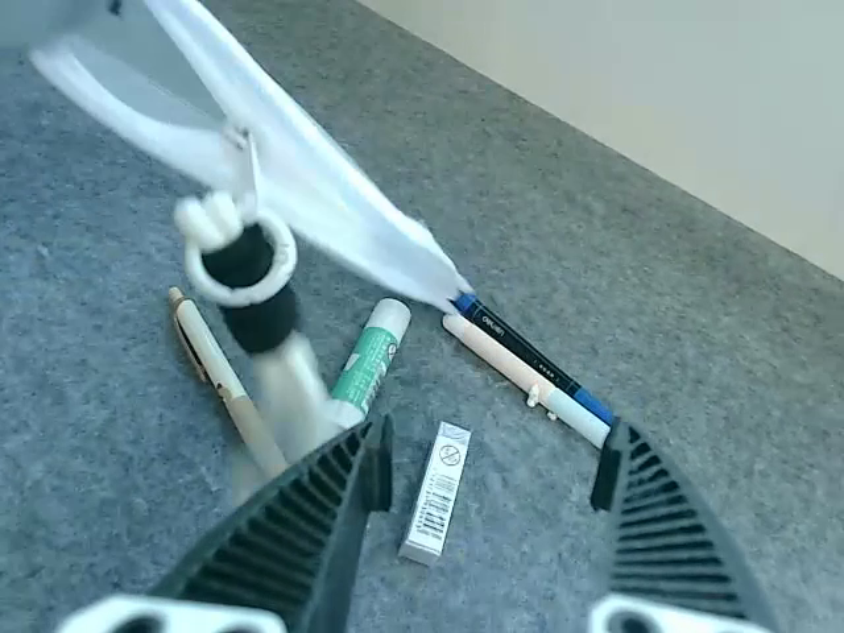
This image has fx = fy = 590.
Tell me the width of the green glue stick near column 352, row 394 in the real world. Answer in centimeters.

1.9 cm

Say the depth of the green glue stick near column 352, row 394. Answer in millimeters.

269 mm

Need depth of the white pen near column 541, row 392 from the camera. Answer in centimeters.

30.8 cm

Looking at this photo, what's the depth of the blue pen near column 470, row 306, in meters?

0.330 m

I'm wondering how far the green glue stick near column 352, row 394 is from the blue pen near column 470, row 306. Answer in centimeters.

9.3 cm

